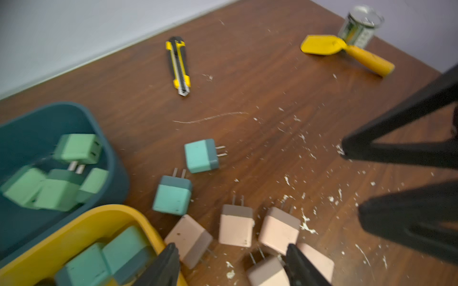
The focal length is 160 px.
The yellow tray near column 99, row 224 lies ahead of the gripper tips, along the gripper axis, by 7 centimeters.
Straight-line range from the fingertips to the teal plug near column 172, row 199: 14 centimeters.
The off-center distance of the yellow tray from the gripper centerline is 15 centimeters left.
